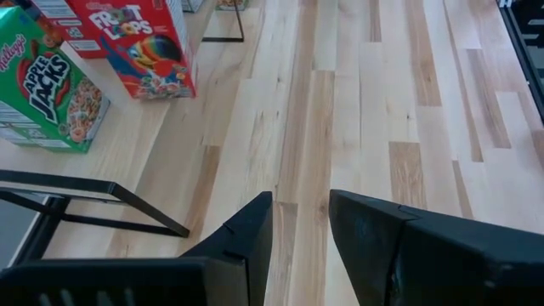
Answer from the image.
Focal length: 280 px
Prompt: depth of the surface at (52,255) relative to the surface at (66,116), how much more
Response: Something like 12.6 centimeters.

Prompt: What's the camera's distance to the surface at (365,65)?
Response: About 51.2 centimeters.

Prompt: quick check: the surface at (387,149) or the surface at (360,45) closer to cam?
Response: I'd say the surface at (387,149).

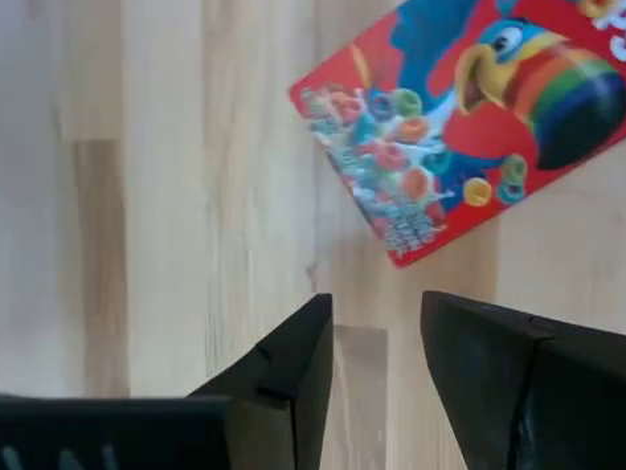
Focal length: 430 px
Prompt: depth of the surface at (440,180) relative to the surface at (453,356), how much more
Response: Something like 5.0 centimeters.

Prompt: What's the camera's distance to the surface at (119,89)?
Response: About 21.4 centimeters.

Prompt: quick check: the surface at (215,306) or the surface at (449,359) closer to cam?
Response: I'd say the surface at (449,359).

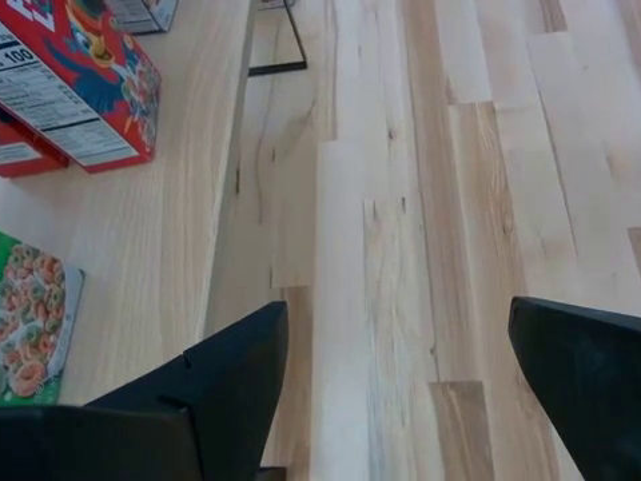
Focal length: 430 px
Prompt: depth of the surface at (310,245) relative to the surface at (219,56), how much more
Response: Something like 9.3 centimeters.

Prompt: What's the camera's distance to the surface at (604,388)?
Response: About 6.8 centimeters.

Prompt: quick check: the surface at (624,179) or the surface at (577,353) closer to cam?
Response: I'd say the surface at (577,353).

